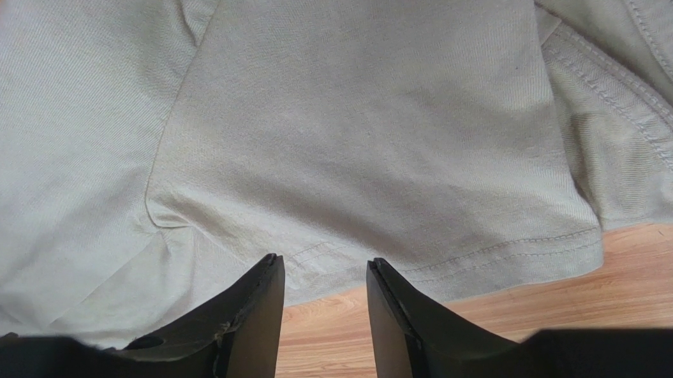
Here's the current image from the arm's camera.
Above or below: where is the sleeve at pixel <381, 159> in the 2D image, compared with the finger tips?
Above.
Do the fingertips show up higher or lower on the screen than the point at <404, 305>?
Higher.
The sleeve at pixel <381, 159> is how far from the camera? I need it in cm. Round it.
18 centimetres.
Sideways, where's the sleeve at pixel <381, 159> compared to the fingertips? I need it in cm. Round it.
Right 3 centimetres.
